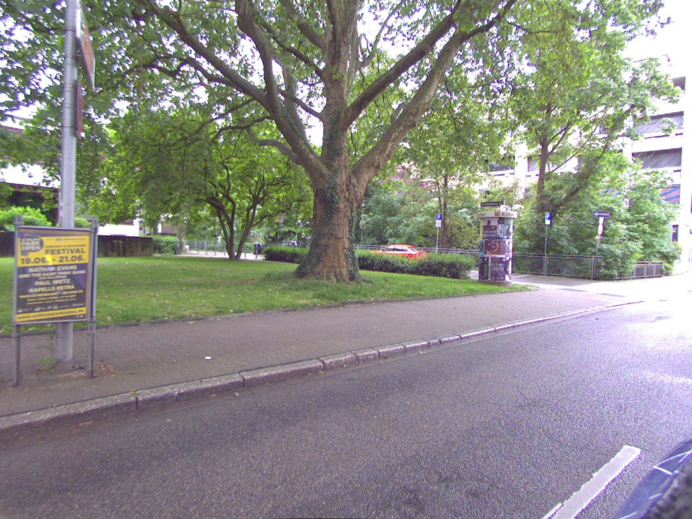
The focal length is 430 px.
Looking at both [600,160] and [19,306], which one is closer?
[19,306]

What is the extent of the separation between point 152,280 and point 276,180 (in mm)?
14553

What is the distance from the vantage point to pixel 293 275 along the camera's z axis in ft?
39.2

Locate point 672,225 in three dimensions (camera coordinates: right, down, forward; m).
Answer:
(25.23, -2.52, 34.74)

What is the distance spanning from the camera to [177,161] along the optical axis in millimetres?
17545

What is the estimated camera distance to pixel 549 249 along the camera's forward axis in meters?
26.5

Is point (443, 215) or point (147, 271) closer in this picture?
point (147, 271)

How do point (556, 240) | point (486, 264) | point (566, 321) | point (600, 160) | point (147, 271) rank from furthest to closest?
point (600, 160)
point (556, 240)
point (486, 264)
point (147, 271)
point (566, 321)

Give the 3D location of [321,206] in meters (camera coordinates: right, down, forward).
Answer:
(-0.70, -1.46, 12.22)

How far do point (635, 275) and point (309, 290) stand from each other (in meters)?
22.2

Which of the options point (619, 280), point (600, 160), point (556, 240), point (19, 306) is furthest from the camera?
point (600, 160)

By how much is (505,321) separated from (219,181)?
68.2 feet

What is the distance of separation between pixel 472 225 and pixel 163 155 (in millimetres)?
26746

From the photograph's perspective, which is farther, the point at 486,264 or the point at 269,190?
the point at 269,190

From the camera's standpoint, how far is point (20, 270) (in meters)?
3.97

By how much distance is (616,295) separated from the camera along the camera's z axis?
52.5 feet

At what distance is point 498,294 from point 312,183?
686 cm

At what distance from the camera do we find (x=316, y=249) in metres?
12.3

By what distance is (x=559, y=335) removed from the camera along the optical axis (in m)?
8.31

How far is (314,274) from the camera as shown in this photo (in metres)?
12.0

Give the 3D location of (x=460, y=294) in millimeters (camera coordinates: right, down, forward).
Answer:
(3433, 1024, 13241)

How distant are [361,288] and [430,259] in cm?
1110

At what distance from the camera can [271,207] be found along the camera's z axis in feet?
102
